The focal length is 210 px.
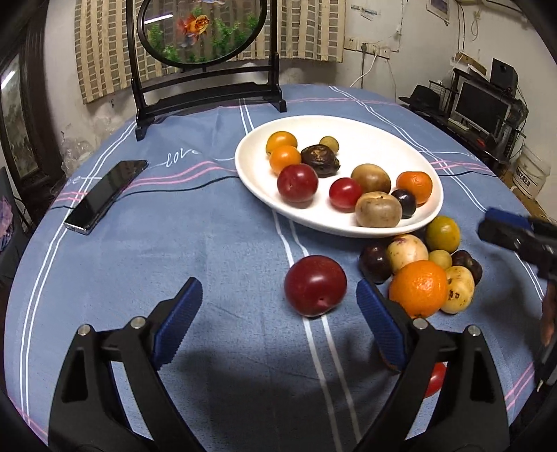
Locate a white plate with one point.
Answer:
(251,167)

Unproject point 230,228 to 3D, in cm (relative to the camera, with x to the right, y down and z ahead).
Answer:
(-4.4, 0.8, 19.3)

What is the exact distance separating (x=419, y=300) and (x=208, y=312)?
0.471 ft

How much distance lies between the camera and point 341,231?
15.4cm

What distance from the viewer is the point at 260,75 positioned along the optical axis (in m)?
0.95

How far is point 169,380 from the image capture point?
0.10 meters

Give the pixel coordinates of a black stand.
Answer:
(205, 87)

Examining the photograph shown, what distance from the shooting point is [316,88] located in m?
0.59

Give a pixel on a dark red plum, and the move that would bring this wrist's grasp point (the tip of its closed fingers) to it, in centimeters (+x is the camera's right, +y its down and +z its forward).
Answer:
[315, 285], offset (2.2, 0.4, -0.9)

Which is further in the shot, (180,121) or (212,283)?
(180,121)

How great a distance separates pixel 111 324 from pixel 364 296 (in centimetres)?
18.7

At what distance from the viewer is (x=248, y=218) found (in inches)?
8.03

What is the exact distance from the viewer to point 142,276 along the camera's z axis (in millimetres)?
154

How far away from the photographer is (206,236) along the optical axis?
18.7cm

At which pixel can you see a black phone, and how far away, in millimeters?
(106,195), 225 millimeters

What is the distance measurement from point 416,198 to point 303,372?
0.650ft

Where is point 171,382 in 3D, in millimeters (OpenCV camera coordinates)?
(-71, 107, 97)

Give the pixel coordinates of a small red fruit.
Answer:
[433, 379]

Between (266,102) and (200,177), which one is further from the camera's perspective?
(266,102)

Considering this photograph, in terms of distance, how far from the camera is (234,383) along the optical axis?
0.10m

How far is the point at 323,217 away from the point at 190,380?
177 millimetres

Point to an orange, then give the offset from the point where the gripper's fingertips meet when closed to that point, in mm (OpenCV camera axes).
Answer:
(418, 289), offset (88, 8, -22)

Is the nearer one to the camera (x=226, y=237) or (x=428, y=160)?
(x=226, y=237)
